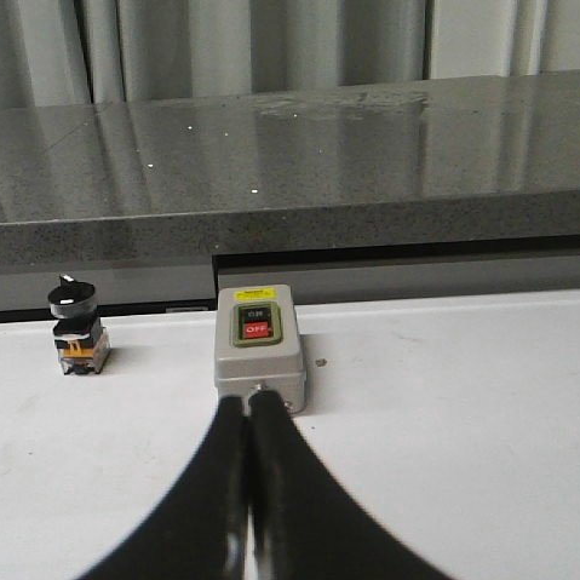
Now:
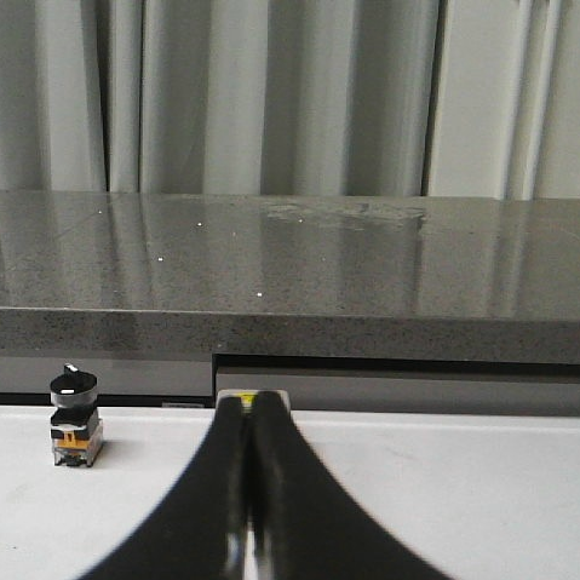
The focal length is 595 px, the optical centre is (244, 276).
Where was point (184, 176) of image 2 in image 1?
[171, 81]
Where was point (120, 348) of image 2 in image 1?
[116, 256]
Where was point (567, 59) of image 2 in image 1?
out of view
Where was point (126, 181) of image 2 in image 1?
[111, 91]
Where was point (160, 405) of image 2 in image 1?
[164, 310]
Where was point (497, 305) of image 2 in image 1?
[503, 181]
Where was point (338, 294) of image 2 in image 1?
[337, 184]
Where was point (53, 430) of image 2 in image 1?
[57, 341]
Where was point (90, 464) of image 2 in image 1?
[98, 371]
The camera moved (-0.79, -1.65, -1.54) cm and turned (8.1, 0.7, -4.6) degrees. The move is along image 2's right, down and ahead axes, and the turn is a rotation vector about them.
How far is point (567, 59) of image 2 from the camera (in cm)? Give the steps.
Same point in image 1: out of view, so can't triangulate
Depth ≈ 102.9 cm
